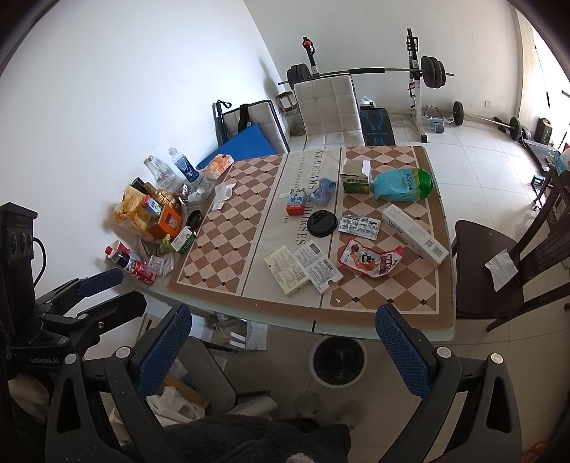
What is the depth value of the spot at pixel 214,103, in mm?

approximately 1223 mm

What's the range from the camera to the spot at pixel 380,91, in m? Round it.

approximately 1.80 m

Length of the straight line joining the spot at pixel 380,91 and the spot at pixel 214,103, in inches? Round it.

approximately 69 in

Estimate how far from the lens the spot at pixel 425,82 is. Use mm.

approximately 1286 mm

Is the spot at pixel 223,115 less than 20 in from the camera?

no

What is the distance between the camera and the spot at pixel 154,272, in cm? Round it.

approximately 76 cm

